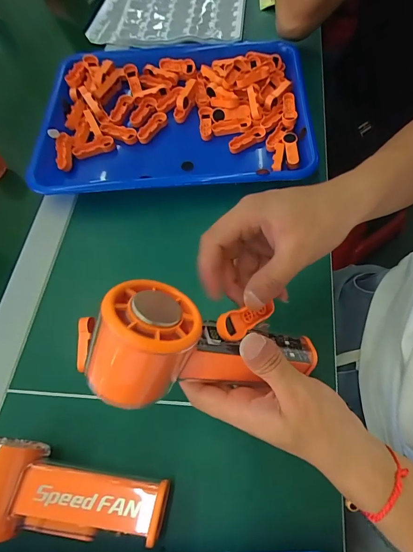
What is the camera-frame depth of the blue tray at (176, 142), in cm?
42.6
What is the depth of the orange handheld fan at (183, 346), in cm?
22.5
